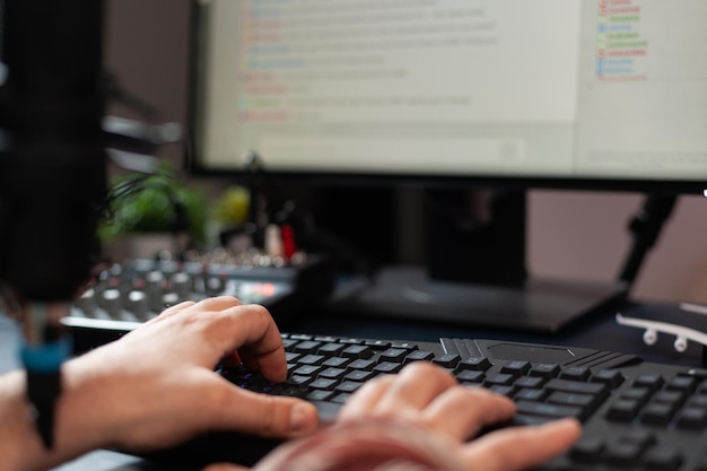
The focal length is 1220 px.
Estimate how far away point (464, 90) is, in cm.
100.5
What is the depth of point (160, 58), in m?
1.65
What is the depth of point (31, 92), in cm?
55.6
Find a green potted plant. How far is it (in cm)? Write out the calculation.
Position in the image: (153, 215)
Endpoints: (98, 227), (207, 205)
Size in the image = √((207 - 98)² + (227 - 205)²) = 111 px
Physical size ≈ 11.1 cm
Depth = focal length × physical size / size in the image = 1220 × 11.1 / 111 = 122.0 cm
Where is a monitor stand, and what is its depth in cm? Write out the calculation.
Position in the image: (479, 275)
Endpoints: (337, 299), (626, 286)
Size in the image = √((626 - 337)² + (299 - 286)²) = 289 px
Physical size ≈ 25.9 cm
Depth = focal length × physical size / size in the image = 1220 × 25.9 / 289 = 109.3 cm
